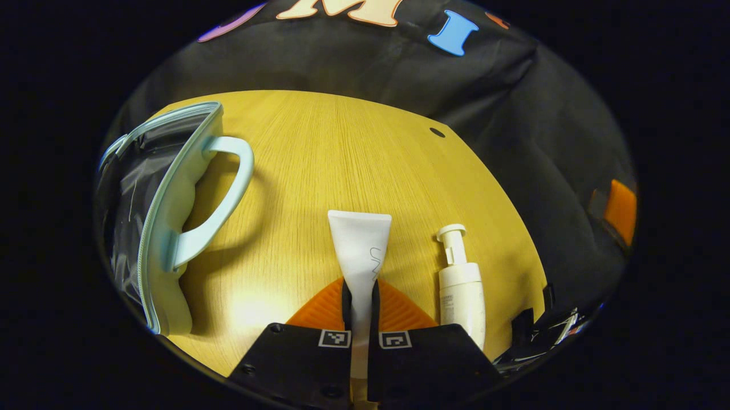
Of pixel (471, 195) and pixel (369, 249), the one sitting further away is pixel (471, 195).
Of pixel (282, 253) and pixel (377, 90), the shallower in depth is pixel (282, 253).
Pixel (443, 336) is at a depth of 58mm.
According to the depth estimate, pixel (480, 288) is 135mm from the camera.
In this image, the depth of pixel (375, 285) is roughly 122mm.
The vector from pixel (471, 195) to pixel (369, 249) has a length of 280mm.
